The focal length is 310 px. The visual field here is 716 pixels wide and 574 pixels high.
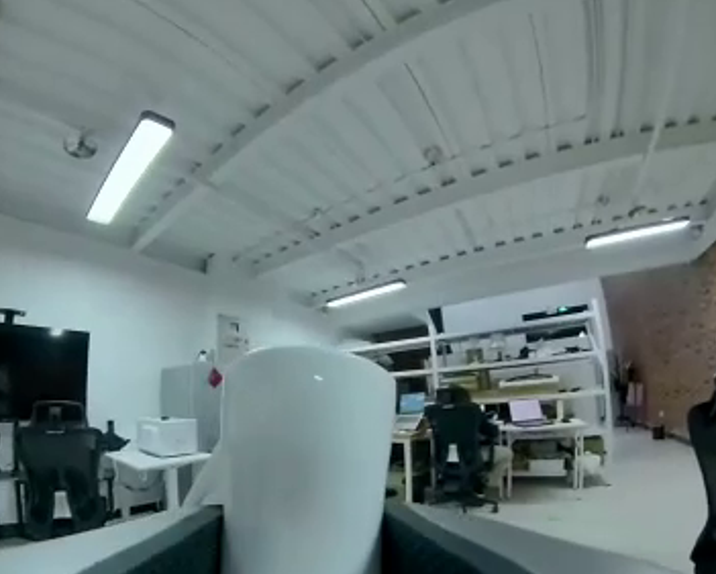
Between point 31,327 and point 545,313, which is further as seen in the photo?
point 545,313

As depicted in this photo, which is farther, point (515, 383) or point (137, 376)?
point (515, 383)

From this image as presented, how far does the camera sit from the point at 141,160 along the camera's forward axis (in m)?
1.49

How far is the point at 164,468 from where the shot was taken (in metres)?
1.45

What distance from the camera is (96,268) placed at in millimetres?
2304

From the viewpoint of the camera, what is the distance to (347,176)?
2.62 metres

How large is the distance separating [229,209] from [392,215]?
1.54 meters

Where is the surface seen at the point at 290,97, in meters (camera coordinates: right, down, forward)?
(-0.362, -1.153, 1.745)

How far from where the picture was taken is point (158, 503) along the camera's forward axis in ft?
6.72

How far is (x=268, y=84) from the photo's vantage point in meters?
1.70

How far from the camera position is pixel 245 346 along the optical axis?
3.48 metres

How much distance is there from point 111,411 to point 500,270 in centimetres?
487.7

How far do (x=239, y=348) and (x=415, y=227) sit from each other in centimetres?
243.9

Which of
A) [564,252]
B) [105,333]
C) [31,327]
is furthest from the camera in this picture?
[564,252]

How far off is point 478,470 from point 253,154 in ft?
9.98

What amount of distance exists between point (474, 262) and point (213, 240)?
10.540ft

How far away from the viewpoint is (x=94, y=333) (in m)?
2.13

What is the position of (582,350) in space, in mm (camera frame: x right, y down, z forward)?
(2573, 601, 3158)

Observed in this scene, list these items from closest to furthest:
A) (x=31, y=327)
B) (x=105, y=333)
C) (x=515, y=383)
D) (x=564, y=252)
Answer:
(x=31, y=327) → (x=105, y=333) → (x=515, y=383) → (x=564, y=252)

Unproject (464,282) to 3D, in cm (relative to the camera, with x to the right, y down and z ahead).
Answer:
(152.6, -8.6, 446.5)

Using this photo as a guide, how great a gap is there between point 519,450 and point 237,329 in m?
3.71

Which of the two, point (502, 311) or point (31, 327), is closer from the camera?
point (31, 327)

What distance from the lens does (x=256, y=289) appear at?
3.95 m
